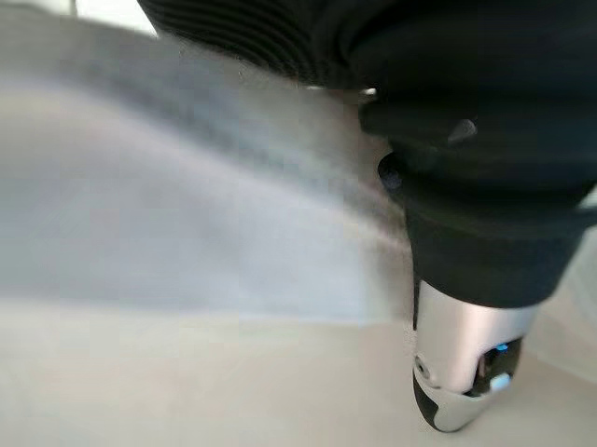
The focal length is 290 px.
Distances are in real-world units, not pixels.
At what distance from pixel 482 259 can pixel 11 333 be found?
0.719 feet

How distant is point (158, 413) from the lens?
15.3cm

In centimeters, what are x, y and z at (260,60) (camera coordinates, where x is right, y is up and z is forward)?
(-1.4, 5.9, 9.6)

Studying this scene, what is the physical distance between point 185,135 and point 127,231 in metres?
0.048

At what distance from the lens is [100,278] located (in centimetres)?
13.2

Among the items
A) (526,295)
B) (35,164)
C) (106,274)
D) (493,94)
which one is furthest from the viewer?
(106,274)

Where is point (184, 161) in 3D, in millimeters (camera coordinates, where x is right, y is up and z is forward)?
(-45, 30, 110)

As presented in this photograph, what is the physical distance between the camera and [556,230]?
2.46 inches

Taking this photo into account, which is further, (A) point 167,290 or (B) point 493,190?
(A) point 167,290

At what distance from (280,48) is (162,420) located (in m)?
0.177

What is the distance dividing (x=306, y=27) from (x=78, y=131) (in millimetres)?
88

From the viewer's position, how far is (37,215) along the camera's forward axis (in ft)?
0.386

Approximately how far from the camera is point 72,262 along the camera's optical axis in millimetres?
128

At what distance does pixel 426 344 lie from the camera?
0.372ft

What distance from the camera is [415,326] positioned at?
0.400ft

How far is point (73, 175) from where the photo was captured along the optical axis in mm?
111

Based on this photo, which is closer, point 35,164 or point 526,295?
point 526,295

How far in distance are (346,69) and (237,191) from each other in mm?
58

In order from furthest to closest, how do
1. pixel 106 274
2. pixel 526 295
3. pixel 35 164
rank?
pixel 106 274, pixel 35 164, pixel 526 295

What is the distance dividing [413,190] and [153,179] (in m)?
0.094

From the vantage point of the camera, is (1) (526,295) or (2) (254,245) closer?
(1) (526,295)

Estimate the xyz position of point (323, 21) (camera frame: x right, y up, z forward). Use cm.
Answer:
(0.4, 4.6, 6.2)

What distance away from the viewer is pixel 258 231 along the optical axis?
0.394 feet
